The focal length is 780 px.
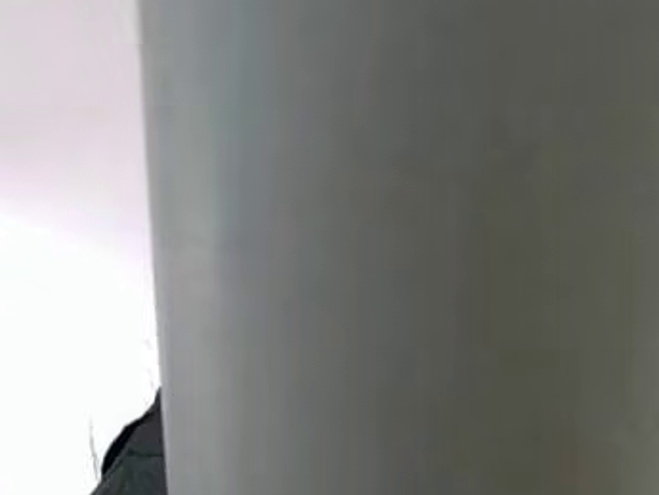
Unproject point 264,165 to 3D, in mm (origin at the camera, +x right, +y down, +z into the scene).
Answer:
(-4, -5, 49)

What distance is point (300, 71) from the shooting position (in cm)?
4.7

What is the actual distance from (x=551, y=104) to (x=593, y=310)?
13 mm

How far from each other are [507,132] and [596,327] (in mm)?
14

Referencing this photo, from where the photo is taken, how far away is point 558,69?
45 mm

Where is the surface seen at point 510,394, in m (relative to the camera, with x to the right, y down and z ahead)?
(0.012, 0.009, 0.049)

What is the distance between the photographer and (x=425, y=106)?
1.79 inches

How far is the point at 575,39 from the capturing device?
0.045 metres

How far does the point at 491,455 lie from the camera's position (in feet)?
0.165

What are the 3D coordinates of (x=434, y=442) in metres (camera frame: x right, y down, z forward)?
(0.007, 0.013, 0.050)

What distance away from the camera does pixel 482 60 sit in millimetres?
45

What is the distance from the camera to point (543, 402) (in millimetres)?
50

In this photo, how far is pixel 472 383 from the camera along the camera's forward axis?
49 millimetres

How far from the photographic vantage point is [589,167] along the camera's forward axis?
0.154 ft

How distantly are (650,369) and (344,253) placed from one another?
0.86 inches
